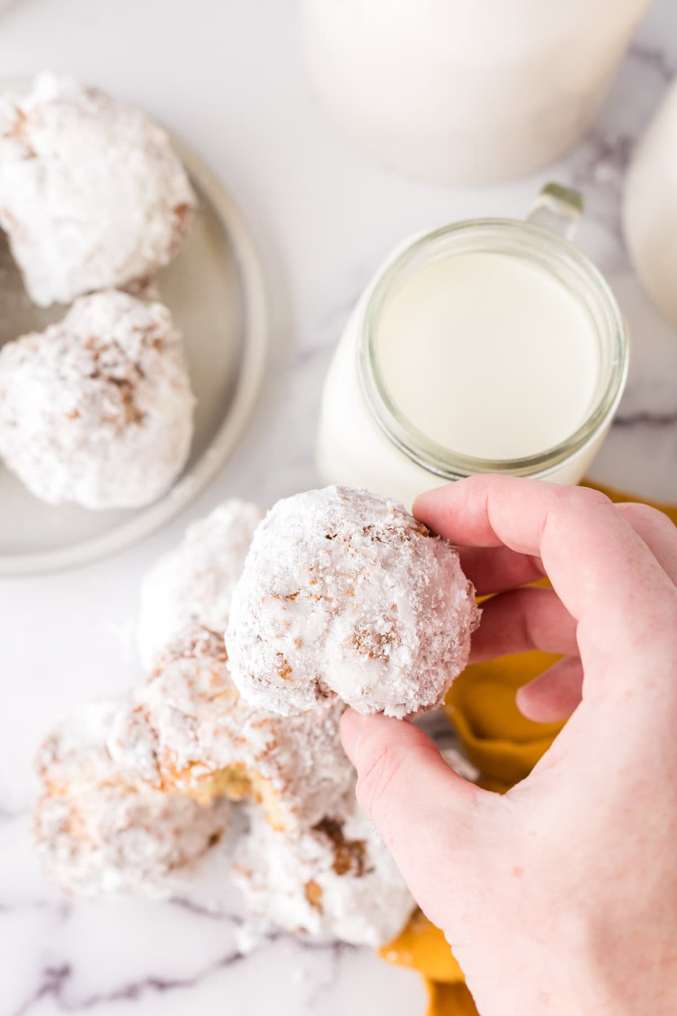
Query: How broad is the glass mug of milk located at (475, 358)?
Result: 7.8 cm
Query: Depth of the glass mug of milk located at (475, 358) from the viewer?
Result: 37.8 cm
